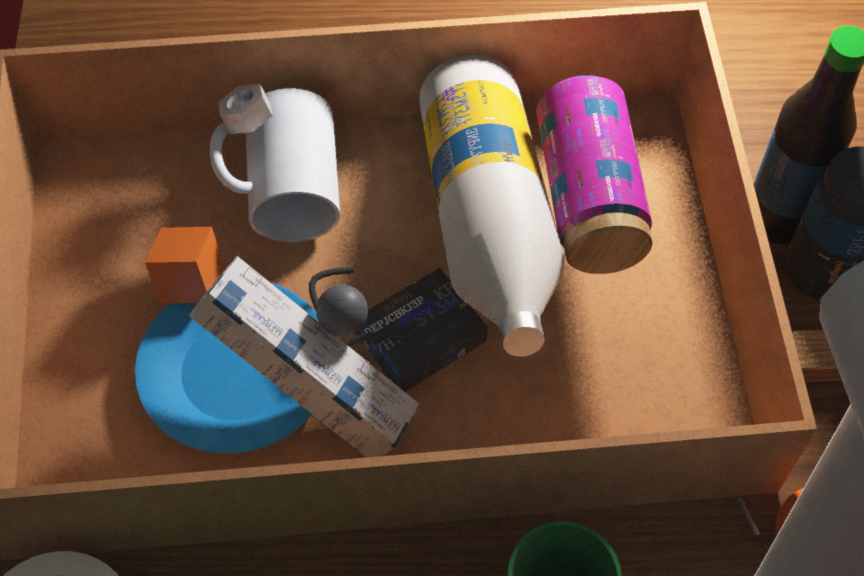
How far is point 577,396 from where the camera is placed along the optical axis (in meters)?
1.102

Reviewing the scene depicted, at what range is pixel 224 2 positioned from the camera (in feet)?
4.316

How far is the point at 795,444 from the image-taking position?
983 mm

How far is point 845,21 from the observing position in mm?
1310

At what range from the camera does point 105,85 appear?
117.0 centimetres

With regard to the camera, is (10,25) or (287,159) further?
(10,25)

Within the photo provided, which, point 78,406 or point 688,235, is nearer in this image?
point 78,406

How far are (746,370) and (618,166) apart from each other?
205 millimetres

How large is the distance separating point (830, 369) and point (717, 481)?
14.5 centimetres

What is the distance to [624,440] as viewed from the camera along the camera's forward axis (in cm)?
95.6

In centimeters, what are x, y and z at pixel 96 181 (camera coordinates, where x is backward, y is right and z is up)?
(-120.5, -29.7, 9.5)

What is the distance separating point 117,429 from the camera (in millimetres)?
1084

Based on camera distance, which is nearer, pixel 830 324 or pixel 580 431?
pixel 830 324

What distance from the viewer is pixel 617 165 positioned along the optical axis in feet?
3.407

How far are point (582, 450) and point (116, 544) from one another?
36.0 centimetres

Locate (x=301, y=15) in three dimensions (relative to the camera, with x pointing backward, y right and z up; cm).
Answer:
(-130.8, -12.5, 26.2)

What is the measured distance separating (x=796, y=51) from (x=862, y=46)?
301 mm
